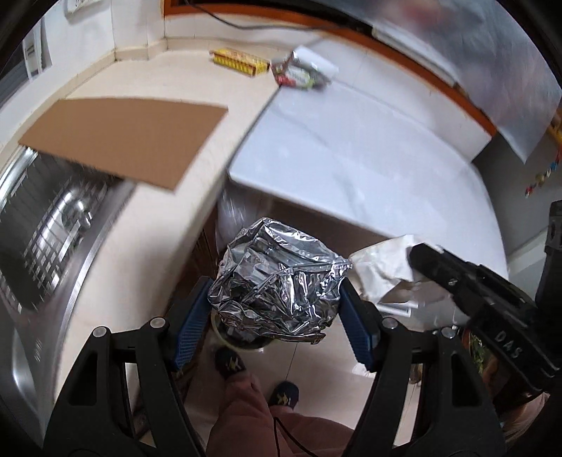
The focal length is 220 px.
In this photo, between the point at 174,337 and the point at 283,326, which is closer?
the point at 174,337

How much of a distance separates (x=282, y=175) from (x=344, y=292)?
7.54 inches

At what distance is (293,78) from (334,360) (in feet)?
3.517

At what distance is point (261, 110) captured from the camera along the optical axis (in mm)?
330

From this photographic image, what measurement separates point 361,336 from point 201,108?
364 millimetres

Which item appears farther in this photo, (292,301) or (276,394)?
(276,394)

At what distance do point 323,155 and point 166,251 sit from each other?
240 millimetres

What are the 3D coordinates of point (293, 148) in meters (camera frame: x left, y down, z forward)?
(-0.025, -0.103, 0.292)

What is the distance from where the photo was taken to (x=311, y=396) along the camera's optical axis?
72.4 cm

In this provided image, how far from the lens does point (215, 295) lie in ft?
0.324

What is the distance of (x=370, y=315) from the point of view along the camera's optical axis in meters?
0.077

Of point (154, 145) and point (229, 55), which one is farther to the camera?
point (229, 55)

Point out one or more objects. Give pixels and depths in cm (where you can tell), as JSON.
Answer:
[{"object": "silver snack wrapper", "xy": [302, 70], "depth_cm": 36.1}, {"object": "steel sink", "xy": [53, 225]}, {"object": "round bin", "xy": [239, 343]}, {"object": "brown cardboard sheet", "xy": [123, 141], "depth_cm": 24.7}, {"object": "yellow box", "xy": [239, 62], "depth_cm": 38.7}]

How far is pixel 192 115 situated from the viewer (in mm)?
292

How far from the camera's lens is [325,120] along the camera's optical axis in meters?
0.348

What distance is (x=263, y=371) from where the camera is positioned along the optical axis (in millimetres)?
760

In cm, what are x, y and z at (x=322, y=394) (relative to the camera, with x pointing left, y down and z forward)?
(-21.8, 79.0, 73.5)

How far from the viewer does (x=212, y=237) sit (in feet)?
1.235
